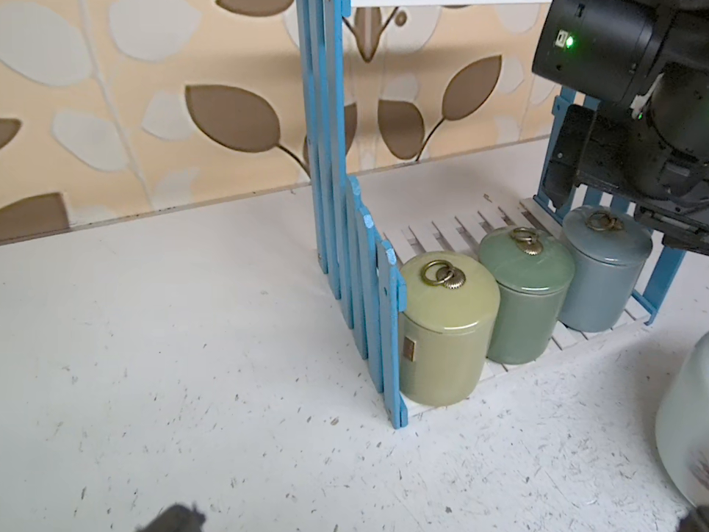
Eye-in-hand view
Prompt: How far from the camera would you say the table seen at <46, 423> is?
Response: 412 millimetres.

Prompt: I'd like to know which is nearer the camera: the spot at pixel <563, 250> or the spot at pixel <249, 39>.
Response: The spot at pixel <563, 250>.

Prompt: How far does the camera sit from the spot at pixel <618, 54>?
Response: 238 millimetres.

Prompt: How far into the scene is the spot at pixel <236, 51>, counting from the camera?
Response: 564 millimetres.

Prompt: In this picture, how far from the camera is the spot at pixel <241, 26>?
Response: 552 millimetres.

